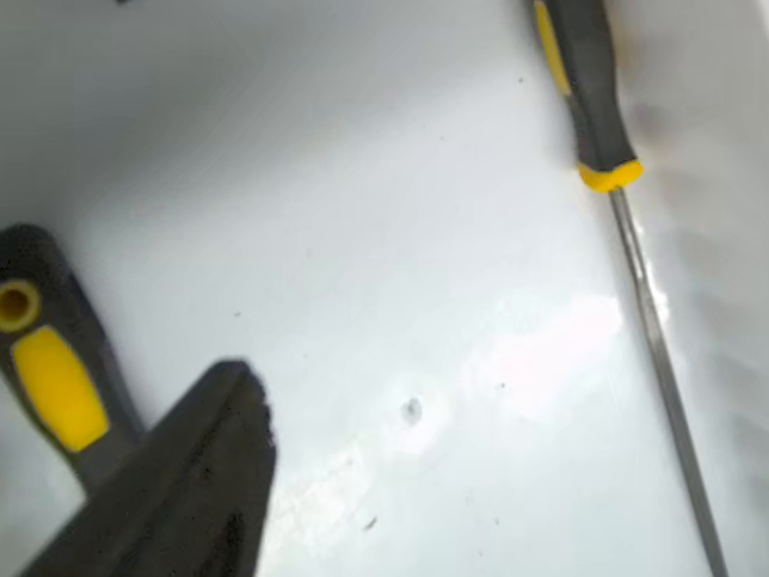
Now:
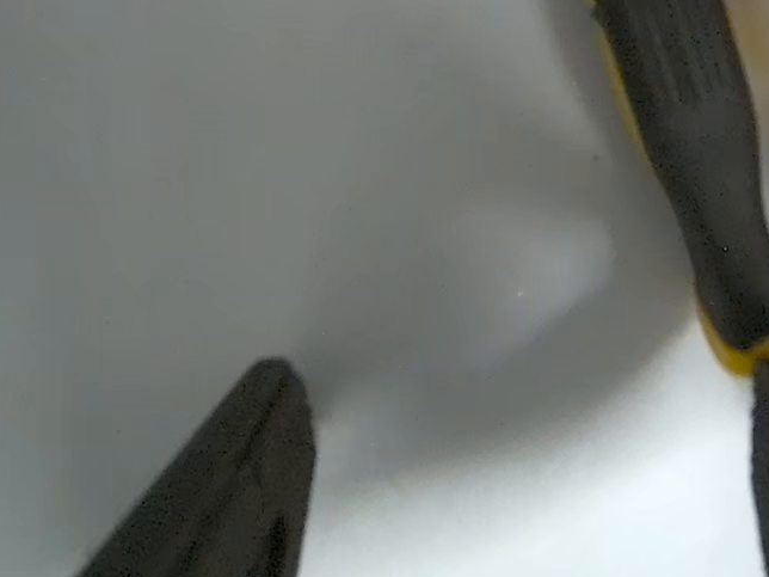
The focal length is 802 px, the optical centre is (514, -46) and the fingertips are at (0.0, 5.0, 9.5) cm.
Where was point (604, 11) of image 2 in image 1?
out of view
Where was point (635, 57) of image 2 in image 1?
[558, 17]
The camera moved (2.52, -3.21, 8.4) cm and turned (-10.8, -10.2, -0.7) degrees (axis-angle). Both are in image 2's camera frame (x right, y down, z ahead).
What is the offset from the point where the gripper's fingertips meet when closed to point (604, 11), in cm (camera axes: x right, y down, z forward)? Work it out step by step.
In image 1: out of view, so can't triangulate
Depth ~ 8.4 cm
Right of the camera = (x - centre x) * depth / focal length = (604 - 514) * 8.4 / 802 = 0.9 cm
Down from the camera = (y - centre y) * depth / focal length = (11 - (-46)) * 8.4 / 802 = 0.6 cm
From the fingertips = (right, down, depth) - fingertips = (0.9, 0.6, 8.4) - (0.0, 5.0, 9.5) = (0.9, -4.4, -1.1) cm
Between the fingers? no
